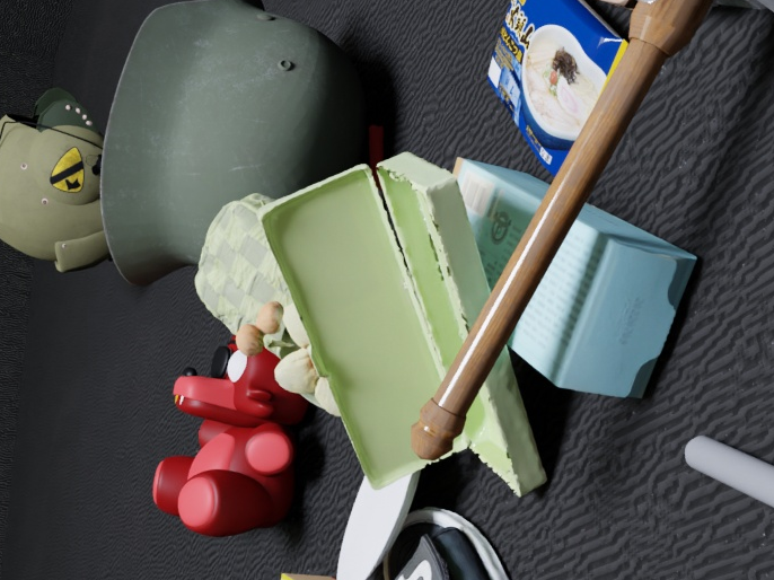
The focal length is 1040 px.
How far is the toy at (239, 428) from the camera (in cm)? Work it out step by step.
Opposite edges: (233, 343), (192, 531)
Physical size: about 16.3 cm
Apparent size = sqrt((233 - 192)^2 + (531 - 343)^2) = 192 px
Depth = focal length * physical size / apparent size = 1040 * 16.3 / 192 = 88.3 cm
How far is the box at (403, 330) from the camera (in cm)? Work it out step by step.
Opposite edges: (398, 155), (520, 496)
Physical size: about 19.0 cm
Apparent size = sqrt((520 - 398)^2 + (496 - 155)^2) = 362 px
Depth = focal length * physical size / apparent size = 1040 * 19.0 / 362 = 54.6 cm
